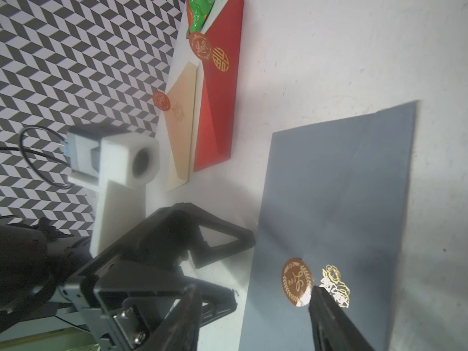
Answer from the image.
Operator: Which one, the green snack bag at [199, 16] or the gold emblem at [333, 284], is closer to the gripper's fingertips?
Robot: The gold emblem.
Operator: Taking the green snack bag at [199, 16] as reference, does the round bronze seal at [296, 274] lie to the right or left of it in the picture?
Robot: Right.
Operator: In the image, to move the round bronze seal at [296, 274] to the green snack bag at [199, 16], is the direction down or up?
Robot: Up.
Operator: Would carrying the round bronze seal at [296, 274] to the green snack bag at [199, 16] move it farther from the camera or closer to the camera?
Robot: Farther.
